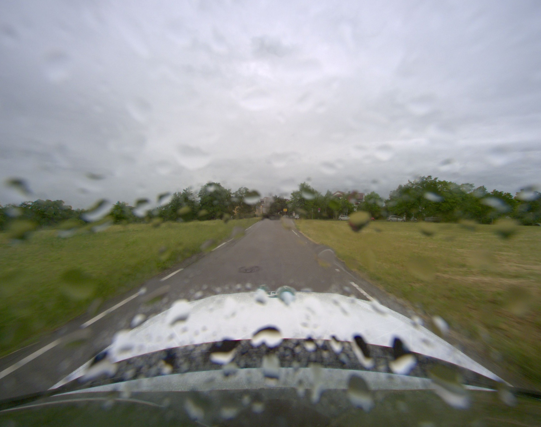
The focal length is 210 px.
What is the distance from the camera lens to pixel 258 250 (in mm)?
8954

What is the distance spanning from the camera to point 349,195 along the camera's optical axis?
66.4 m

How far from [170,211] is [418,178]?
61.1 m

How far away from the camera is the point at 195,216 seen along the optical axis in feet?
179

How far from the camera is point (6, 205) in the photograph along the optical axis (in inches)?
1621

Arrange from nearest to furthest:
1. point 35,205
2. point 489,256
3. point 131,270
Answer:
point 131,270
point 489,256
point 35,205

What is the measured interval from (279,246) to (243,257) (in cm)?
268

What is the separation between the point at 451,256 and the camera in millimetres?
6347

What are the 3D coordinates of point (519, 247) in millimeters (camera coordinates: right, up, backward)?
(10761, -1454, -8735)

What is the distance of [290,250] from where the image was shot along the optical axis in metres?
8.78

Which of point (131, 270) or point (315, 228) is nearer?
point (131, 270)

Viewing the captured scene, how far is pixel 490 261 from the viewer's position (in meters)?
5.91

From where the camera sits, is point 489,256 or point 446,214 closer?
point 489,256

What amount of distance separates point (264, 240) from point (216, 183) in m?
48.2

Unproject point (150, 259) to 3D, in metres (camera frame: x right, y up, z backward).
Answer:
(-3.59, -1.37, -6.21)

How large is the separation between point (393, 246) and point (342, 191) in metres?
75.4

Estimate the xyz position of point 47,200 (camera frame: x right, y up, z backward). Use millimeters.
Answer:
(-49411, 2915, -46278)

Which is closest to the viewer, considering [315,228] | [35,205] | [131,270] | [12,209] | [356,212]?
[131,270]

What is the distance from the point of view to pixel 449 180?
44461 millimetres

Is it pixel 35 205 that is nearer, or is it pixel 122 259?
pixel 122 259

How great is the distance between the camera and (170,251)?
7393mm

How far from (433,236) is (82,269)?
56.5 ft

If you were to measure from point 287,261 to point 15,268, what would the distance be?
23.6 ft
